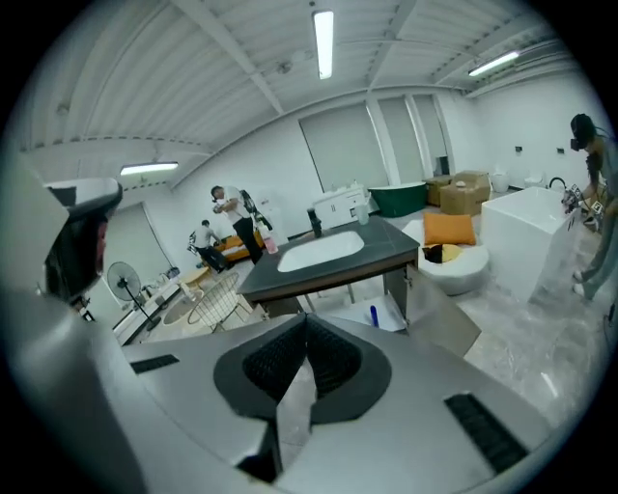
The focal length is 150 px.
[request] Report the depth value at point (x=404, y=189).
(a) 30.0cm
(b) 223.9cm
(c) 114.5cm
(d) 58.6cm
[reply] b
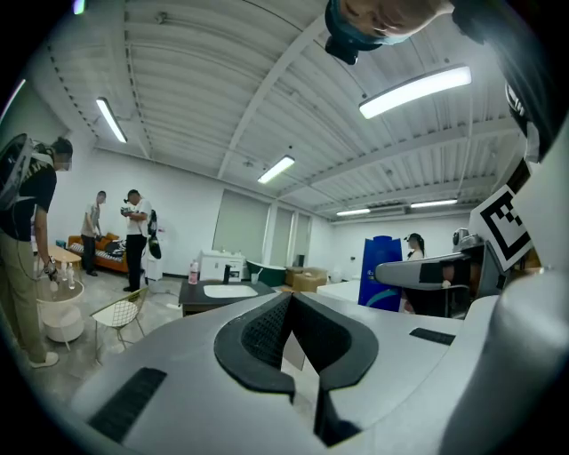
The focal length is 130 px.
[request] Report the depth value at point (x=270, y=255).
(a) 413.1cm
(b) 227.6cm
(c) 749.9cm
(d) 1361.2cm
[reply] a
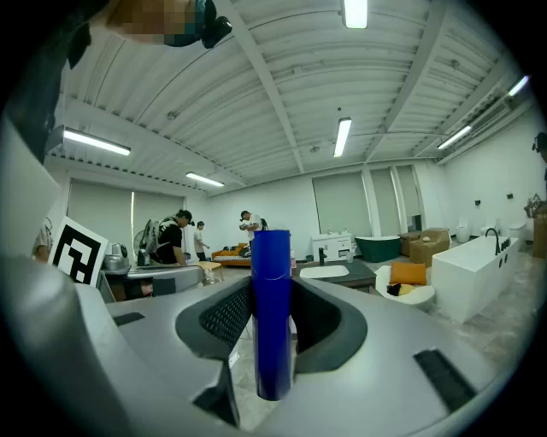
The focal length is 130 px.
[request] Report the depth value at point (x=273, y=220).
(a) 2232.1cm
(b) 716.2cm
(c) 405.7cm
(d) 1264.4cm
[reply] c
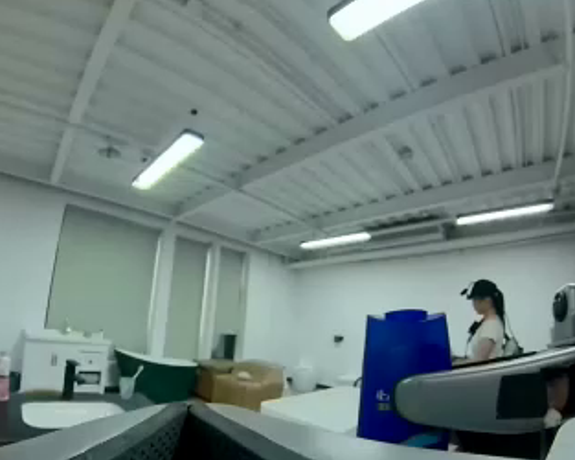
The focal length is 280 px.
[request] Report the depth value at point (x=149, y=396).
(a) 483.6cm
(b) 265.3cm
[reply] b
